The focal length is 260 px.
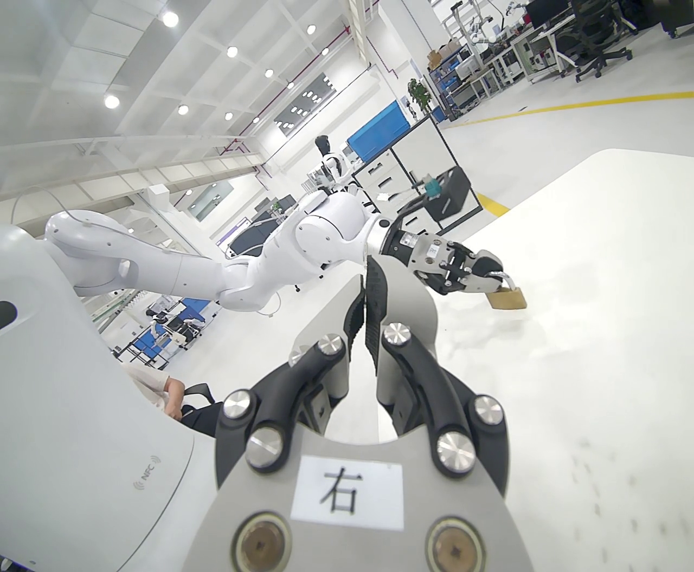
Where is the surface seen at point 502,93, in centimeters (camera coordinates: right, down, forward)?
(290.5, -353.5, 482.6)

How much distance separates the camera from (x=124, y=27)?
218.2 centimetres

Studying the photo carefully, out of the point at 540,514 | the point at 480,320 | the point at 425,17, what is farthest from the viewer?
the point at 425,17

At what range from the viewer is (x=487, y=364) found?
325 mm

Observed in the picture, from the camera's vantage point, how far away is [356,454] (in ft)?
0.185

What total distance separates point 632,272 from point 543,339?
0.126 m

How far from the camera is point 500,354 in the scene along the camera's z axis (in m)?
0.323

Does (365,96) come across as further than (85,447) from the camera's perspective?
Yes

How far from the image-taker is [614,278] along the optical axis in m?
0.292

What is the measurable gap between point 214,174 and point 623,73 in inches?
252.35

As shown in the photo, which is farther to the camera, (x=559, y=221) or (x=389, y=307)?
(x=559, y=221)

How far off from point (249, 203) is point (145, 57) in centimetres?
304.0

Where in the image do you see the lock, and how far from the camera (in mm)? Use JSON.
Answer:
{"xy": [508, 297], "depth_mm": 351}

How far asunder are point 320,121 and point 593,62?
4555 mm

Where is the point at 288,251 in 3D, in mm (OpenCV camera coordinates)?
(-103, -42, 423)

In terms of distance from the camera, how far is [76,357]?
0.281 metres

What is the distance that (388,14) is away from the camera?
4.437 meters

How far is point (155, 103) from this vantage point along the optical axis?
11.113 ft
